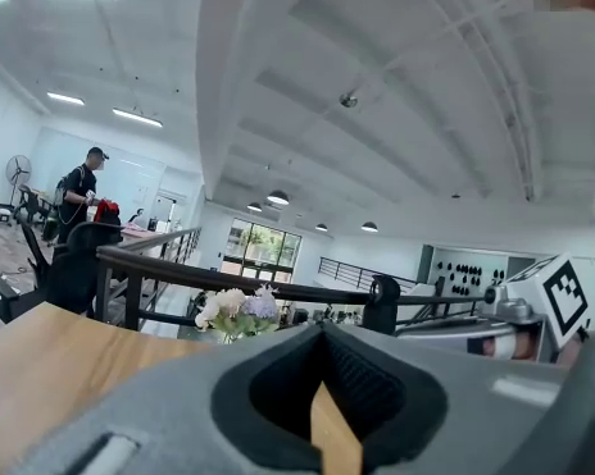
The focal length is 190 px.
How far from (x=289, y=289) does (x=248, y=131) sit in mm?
4358

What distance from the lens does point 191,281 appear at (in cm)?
76.4

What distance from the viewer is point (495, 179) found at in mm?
3060

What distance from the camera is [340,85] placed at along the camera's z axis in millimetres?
2426

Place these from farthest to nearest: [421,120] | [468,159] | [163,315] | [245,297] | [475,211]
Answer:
1. [475,211]
2. [468,159]
3. [421,120]
4. [163,315]
5. [245,297]

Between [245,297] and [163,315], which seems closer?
[245,297]

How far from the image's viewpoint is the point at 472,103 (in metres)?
1.728

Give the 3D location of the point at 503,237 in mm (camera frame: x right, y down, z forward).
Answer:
(5527, 39, 3543)

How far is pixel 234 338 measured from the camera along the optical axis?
0.545 metres

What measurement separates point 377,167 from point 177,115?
4.887 metres

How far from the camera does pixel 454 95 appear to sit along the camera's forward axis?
70.09 inches

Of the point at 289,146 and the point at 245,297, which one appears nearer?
the point at 245,297

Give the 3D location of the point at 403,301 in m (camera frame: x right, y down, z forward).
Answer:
(0.847, 0.531, 1.385)

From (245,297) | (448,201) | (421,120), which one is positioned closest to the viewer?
(245,297)

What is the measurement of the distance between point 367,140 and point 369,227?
9.710 ft

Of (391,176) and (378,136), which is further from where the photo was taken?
(391,176)

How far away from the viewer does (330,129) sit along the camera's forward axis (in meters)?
3.559

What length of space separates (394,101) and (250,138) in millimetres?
3311

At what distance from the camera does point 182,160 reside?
449.5 centimetres

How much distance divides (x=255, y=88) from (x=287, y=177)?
10.893ft

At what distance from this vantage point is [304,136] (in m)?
3.968

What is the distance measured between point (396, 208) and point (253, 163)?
502.1 cm

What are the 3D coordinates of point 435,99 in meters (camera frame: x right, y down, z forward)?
(1.953, -2.044, 2.009)
